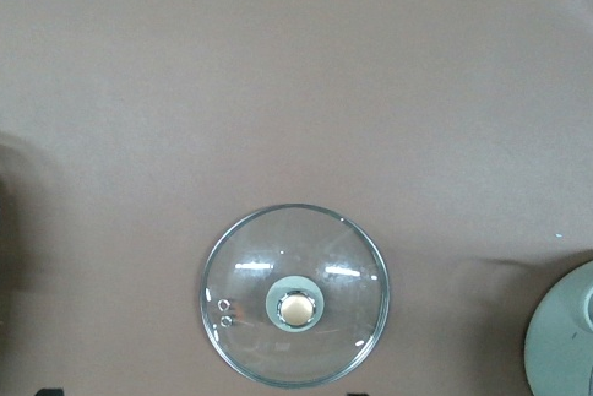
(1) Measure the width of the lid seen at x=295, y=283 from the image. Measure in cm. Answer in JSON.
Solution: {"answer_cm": 24.2}
